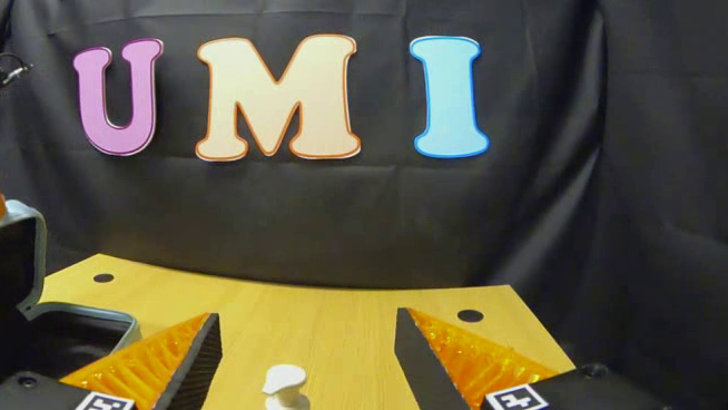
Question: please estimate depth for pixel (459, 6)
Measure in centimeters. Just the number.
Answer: 71.5

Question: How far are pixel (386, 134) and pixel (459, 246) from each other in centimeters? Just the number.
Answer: 34.3

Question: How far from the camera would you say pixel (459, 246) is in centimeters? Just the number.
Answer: 82.1

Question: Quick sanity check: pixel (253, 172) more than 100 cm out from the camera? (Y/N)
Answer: N

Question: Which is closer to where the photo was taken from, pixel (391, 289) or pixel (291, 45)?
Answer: pixel (291, 45)

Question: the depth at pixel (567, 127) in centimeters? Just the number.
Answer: 77.4

